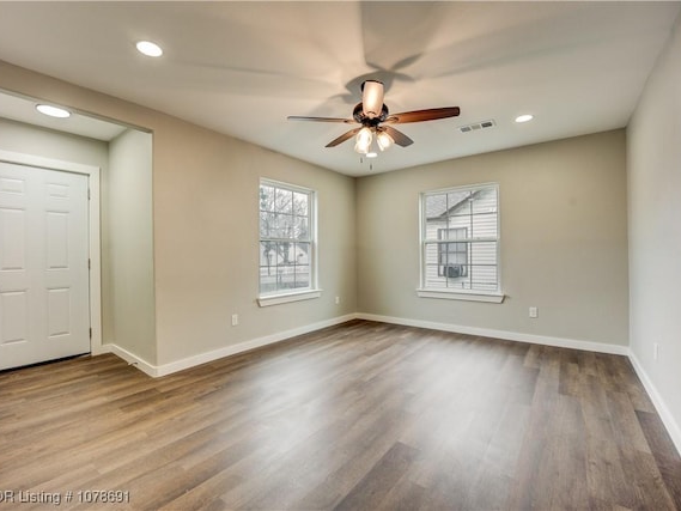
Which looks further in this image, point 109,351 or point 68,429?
point 109,351

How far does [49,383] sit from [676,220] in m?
5.02

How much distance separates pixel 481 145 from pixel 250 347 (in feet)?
12.8

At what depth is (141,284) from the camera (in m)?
3.30

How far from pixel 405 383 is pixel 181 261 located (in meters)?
2.50

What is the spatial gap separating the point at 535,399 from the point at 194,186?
373 centimetres

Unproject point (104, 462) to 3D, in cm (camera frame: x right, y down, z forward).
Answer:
(-135, 118, 183)

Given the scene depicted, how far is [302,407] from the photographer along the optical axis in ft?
8.31

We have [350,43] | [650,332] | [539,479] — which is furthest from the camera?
[650,332]

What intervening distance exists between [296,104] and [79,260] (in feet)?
10.1

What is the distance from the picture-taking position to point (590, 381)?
310cm

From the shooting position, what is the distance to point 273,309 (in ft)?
14.4

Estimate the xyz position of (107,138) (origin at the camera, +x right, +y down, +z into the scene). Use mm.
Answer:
(-2779, -1394, 3815)

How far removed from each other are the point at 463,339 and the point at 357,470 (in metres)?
3.13

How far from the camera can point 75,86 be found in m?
2.59

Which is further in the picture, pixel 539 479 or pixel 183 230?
pixel 183 230

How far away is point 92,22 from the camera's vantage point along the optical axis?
75.0 inches

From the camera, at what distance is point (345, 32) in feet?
6.71

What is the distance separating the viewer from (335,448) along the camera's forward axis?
6.60ft

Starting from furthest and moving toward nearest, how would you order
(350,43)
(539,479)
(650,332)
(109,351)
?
(109,351), (650,332), (350,43), (539,479)

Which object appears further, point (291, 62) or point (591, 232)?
point (591, 232)

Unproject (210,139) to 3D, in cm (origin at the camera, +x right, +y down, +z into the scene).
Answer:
(-146, -129, 362)

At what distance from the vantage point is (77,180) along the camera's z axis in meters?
3.71
